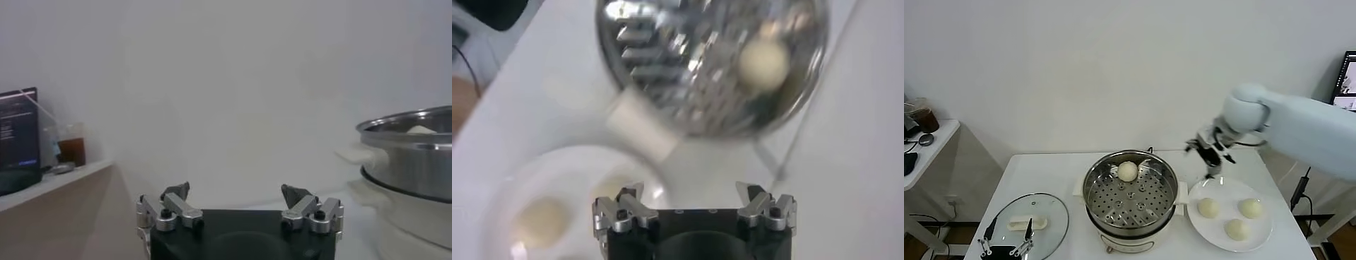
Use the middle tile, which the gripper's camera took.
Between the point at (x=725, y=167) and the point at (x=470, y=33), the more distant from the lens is the point at (x=470, y=33).
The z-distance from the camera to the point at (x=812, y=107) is 0.59 metres.
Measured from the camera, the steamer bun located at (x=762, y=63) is 0.32 metres away.
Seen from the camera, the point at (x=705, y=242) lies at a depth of 0.13 metres.
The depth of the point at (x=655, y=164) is 0.47 metres.
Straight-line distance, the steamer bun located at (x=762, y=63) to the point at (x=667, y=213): 0.25 metres.
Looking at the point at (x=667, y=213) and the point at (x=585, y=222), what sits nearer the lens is the point at (x=667, y=213).
